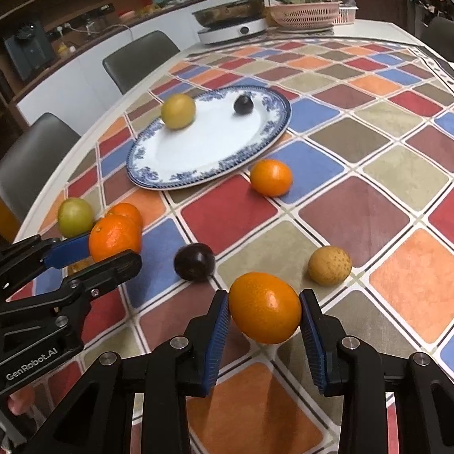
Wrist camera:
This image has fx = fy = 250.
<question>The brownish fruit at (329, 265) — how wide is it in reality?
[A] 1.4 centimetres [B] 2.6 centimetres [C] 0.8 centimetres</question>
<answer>[B] 2.6 centimetres</answer>
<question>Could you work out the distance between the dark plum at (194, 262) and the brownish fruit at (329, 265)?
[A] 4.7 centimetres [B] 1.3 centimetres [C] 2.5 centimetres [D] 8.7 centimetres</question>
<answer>[D] 8.7 centimetres</answer>
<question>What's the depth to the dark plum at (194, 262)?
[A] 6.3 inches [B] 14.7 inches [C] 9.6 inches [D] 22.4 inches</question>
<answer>[A] 6.3 inches</answer>
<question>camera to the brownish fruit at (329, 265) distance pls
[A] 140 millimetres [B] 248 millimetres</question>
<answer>[A] 140 millimetres</answer>
